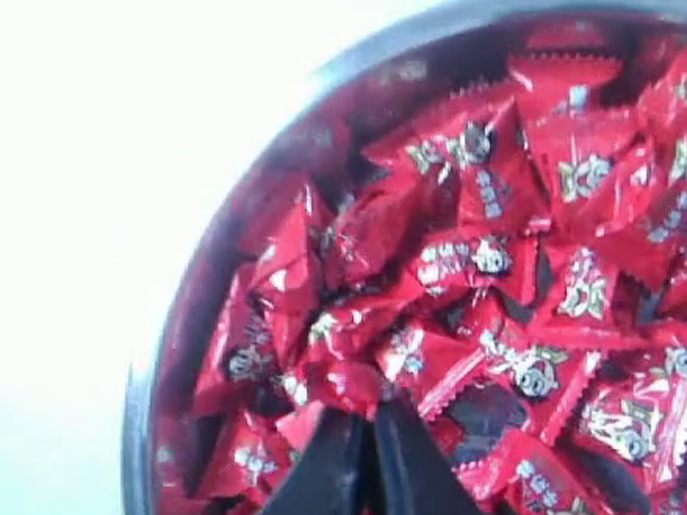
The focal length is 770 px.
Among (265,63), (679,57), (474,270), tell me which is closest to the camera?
(679,57)

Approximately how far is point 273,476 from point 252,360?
3.4cm

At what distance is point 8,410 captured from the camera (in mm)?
279

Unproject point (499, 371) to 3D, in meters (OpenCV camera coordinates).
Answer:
(0.043, 0.031, 0.208)

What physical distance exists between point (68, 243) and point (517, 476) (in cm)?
17.3

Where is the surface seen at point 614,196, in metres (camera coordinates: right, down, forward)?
(0.069, -0.016, 0.195)

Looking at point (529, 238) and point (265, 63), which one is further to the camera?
point (265, 63)

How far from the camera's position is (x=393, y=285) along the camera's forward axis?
21.8 centimetres

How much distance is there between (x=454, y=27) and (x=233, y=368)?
4.43 inches

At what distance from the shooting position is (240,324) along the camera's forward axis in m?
0.223

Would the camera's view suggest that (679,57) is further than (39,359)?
No

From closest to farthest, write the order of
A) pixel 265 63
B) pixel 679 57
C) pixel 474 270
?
1. pixel 679 57
2. pixel 474 270
3. pixel 265 63

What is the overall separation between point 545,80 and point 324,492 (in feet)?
0.500

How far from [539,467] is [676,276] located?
62mm

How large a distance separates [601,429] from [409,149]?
0.302 feet

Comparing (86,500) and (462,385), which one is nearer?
(462,385)

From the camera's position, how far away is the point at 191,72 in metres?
0.268

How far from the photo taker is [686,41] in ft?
0.620

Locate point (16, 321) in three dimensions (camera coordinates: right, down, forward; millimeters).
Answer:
(-116, 23, 281)

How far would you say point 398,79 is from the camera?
0.214 meters

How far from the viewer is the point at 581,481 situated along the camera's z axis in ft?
0.660

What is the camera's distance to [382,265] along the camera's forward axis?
8.58 inches

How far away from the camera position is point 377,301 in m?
0.215
